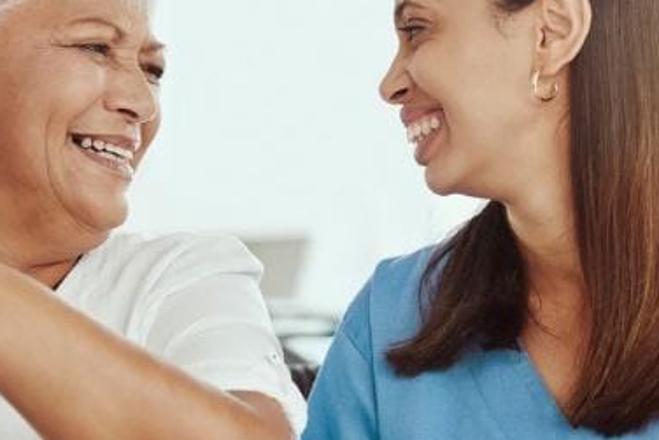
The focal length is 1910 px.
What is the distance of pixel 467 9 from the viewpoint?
1795mm

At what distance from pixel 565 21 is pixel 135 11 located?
0.41 m

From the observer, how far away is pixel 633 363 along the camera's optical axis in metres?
1.68

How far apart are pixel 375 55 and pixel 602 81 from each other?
439cm

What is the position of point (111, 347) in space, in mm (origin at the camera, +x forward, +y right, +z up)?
(1209, -139, -81)

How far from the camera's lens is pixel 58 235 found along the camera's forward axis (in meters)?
1.61

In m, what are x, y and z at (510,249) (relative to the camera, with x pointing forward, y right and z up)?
(1.85, 0.17, -0.03)

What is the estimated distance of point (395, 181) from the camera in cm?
615

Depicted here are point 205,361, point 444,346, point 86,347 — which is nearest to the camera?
point 86,347

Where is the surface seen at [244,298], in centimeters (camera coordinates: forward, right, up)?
(154, -7, -6)

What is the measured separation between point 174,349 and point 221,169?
16.6ft

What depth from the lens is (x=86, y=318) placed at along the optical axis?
120 centimetres

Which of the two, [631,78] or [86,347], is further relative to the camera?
[631,78]

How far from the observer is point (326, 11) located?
20.4 feet

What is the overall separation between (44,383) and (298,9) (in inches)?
204

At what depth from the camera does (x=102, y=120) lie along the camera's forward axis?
1610 millimetres

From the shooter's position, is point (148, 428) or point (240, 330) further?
point (240, 330)

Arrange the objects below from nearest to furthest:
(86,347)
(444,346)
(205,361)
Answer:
(86,347), (205,361), (444,346)

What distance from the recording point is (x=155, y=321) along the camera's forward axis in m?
1.56

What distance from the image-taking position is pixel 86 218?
159cm

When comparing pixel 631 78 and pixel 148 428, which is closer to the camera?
pixel 148 428

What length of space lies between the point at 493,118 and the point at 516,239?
0.15 metres

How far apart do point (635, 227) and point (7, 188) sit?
0.56 m
